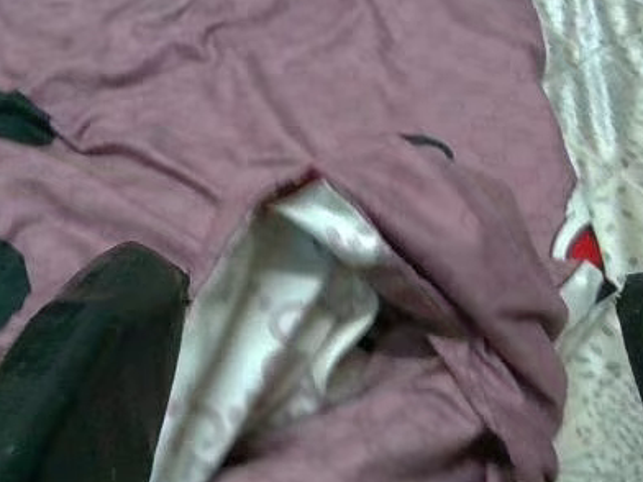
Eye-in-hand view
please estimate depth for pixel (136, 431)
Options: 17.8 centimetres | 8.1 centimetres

8.1 centimetres

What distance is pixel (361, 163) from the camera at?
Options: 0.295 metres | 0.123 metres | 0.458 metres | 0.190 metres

0.295 metres

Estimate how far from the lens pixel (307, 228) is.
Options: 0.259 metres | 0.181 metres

0.259 metres

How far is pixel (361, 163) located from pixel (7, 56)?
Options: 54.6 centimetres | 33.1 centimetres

33.1 centimetres

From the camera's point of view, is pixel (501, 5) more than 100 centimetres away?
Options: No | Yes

No

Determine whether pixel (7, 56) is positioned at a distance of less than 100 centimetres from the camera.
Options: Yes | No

Yes

